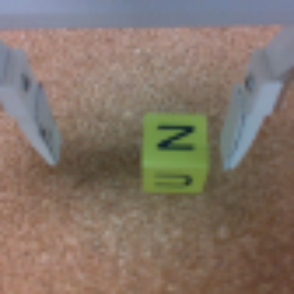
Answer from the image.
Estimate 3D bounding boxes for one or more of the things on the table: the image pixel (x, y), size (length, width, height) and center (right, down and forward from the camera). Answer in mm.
yellow-green letter cube: [176, 152]; [35, 33, 35]; [16, 5, 211] mm

